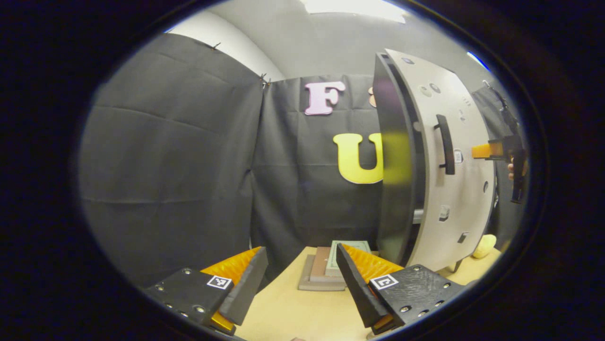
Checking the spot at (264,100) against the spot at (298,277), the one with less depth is the spot at (298,277).
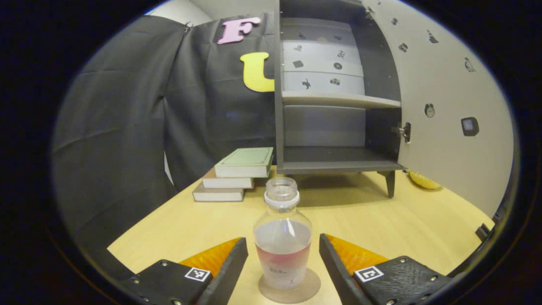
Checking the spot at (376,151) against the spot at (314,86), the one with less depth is the spot at (376,151).
